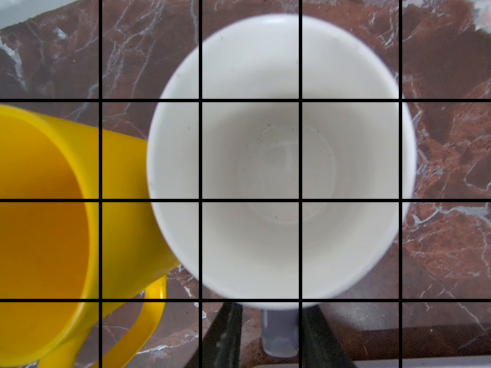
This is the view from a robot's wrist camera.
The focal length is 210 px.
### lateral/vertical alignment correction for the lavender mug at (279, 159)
0.9cm to the right and 3.6cm up to line up with the lavender mug at (279, 159).

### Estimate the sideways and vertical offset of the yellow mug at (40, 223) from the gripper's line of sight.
11.1cm to the left and 2.6cm up should do it.

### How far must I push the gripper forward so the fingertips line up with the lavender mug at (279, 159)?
Estimated 7.5cm.

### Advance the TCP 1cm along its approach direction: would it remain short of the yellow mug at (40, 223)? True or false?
True.

